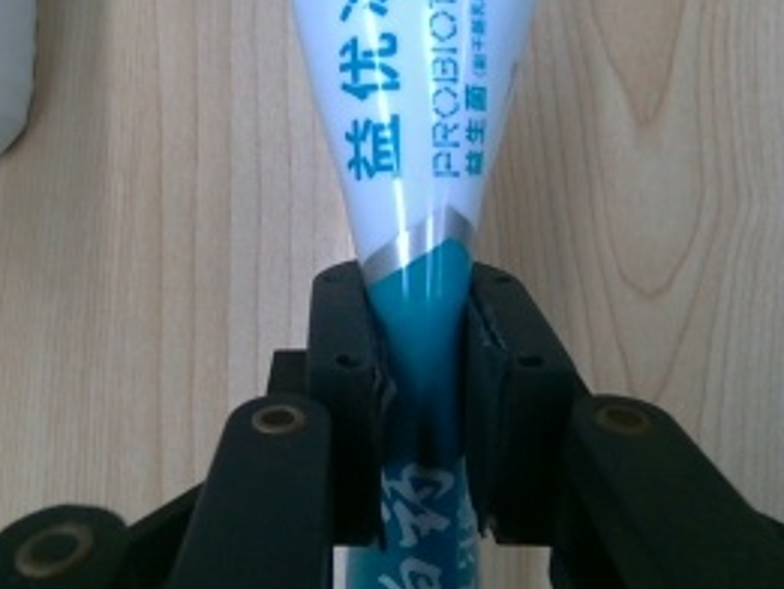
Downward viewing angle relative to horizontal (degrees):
81
